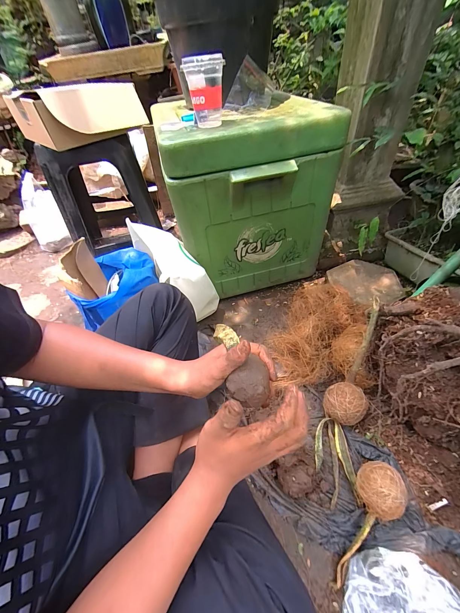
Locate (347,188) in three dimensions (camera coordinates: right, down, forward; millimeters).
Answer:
(382, -383, 833)

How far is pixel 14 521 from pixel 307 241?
802mm

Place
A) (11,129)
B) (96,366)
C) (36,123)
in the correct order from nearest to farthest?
(96,366)
(36,123)
(11,129)

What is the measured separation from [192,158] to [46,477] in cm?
57.4

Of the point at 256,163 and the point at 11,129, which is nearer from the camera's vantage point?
the point at 256,163

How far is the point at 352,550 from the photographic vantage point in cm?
43.3

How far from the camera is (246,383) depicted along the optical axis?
292 millimetres

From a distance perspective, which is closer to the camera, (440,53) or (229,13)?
(229,13)

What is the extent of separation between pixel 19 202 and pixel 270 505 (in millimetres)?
1580

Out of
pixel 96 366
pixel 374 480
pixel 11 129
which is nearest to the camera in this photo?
pixel 96 366

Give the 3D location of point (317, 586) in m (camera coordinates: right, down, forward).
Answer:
(0.145, 0.462, 0.422)

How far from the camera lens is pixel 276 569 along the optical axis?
0.934 feet

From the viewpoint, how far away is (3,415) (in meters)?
0.239

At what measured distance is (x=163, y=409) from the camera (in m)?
0.463

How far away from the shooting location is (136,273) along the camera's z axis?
26.54 inches

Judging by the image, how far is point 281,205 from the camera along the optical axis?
0.670 meters

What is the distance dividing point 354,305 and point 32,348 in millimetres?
654

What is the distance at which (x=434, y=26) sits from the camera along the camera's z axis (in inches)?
24.75

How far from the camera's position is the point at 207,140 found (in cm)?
52.4

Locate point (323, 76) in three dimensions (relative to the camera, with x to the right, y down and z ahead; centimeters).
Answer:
(60.4, -148.7, 165.1)

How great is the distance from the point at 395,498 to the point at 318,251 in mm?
645

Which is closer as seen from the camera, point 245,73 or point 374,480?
point 374,480

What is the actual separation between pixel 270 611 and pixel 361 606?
0.888ft
